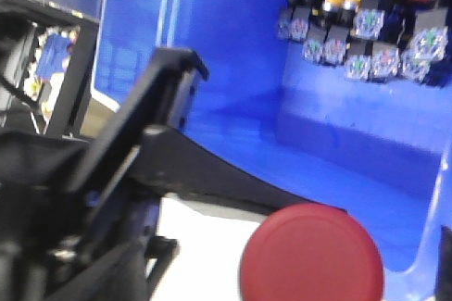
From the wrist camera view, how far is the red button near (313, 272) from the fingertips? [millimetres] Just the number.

6

